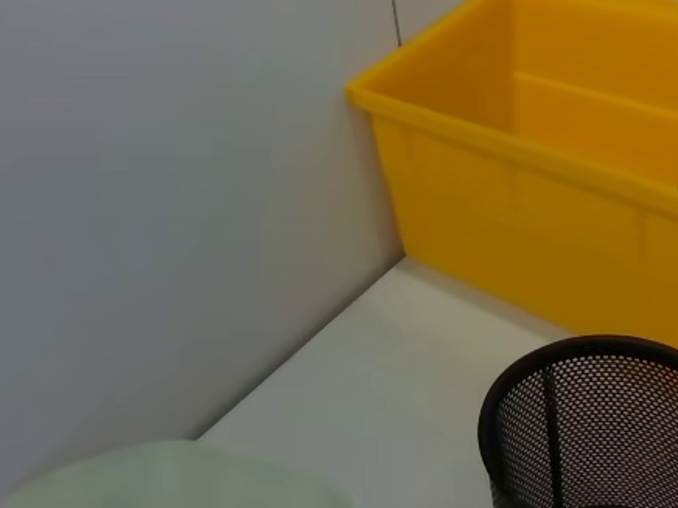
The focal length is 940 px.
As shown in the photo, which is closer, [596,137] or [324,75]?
[324,75]

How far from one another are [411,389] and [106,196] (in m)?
0.18

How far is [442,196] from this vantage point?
480mm

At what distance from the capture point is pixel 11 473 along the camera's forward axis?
0.41 meters

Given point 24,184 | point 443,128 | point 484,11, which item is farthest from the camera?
point 484,11

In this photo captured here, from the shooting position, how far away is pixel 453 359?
480 millimetres

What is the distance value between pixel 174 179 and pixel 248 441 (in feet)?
0.45

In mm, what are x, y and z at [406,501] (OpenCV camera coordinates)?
(29, 108, 421)

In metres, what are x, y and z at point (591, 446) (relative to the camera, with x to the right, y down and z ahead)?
(0.095, 0.072, 0.364)

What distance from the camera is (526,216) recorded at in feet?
1.44

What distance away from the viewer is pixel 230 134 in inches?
17.07

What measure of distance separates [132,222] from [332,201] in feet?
0.41

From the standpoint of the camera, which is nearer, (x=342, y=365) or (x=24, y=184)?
(x=24, y=184)

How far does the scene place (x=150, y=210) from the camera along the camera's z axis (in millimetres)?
416

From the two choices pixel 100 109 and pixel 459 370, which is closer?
pixel 100 109

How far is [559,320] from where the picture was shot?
476 mm

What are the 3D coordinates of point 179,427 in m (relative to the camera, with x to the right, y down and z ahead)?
(-0.080, 0.087, 0.477)

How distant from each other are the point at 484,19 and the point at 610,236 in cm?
16.8

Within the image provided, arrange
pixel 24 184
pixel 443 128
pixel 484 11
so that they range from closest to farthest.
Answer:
pixel 24 184
pixel 443 128
pixel 484 11

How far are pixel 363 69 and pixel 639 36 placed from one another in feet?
0.46

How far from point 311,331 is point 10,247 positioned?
19.3cm

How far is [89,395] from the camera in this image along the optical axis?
1.408 ft

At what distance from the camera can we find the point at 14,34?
0.34 m
